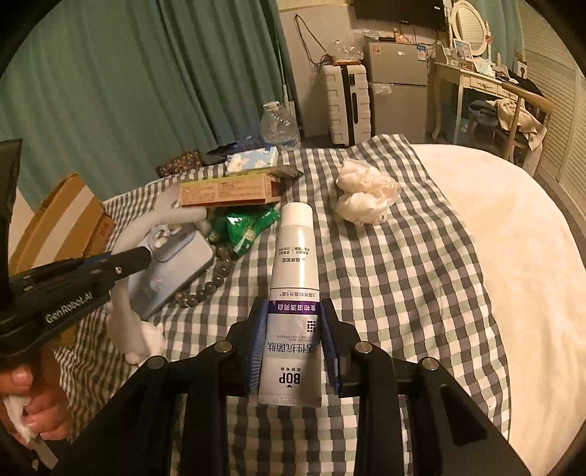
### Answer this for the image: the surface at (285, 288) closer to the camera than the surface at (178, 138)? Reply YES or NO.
YES

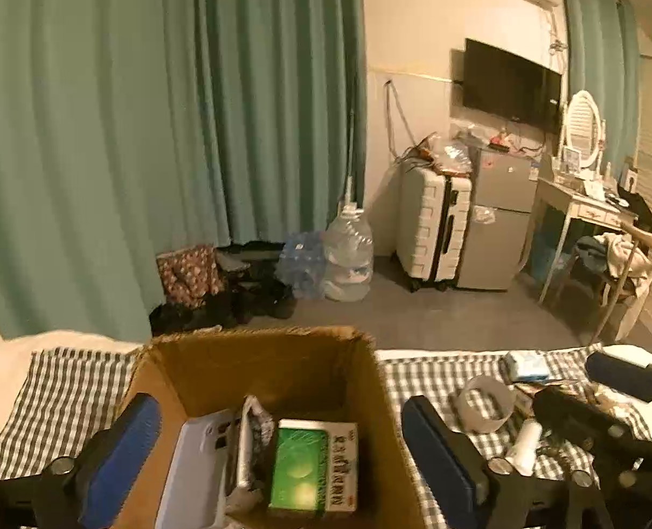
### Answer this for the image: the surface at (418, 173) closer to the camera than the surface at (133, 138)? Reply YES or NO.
NO

